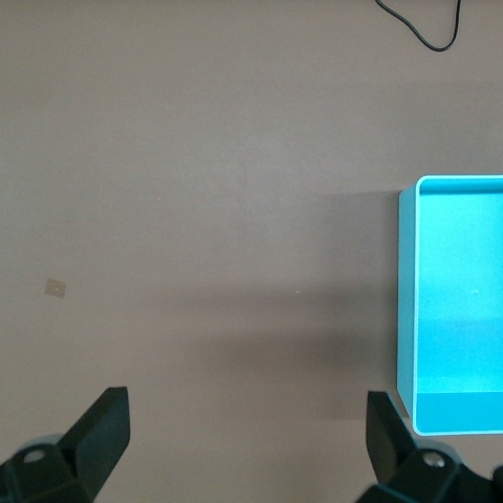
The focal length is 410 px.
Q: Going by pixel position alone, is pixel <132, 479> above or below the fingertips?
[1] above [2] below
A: 2
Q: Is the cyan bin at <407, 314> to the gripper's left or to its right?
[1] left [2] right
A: 2
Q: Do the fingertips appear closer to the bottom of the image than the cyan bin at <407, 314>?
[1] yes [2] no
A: 1
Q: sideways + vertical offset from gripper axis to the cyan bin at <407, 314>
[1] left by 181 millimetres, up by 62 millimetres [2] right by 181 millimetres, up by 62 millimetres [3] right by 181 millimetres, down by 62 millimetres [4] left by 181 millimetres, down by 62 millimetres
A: 3
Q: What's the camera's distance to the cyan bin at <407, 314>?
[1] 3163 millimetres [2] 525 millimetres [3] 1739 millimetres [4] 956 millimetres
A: 2
